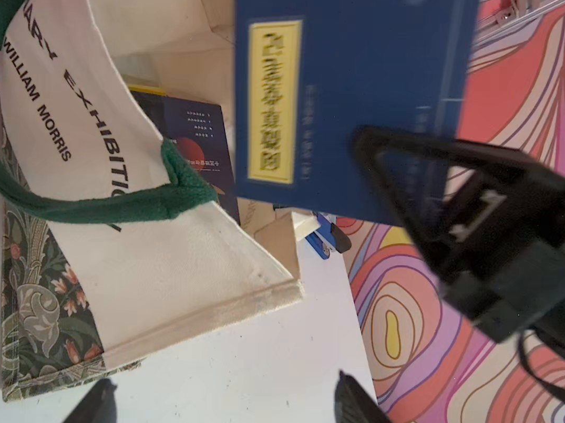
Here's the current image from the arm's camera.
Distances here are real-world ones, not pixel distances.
I want to know how far pixel (508, 220) is from pixel (153, 408).
33.8 cm
Along the viewing direction, how far away is pixel (557, 101)?
72.0 cm
Looking at this photo, what's the depth of pixel (86, 250)?
21.5 cm
Okay, pixel (57, 308) versus pixel (153, 408): which one's closer to the camera?
pixel (57, 308)
what's the real distance pixel (391, 266) to pixel (351, 192)
65.3 cm
ok so pixel (351, 192) and pixel (508, 220), which one is further away from the camera in this shot
pixel (351, 192)
Looking at this photo, what's the depth of pixel (391, 266)?
85.0 cm
How distant is pixel (57, 308) from pixel (557, 101)?
84.4 cm
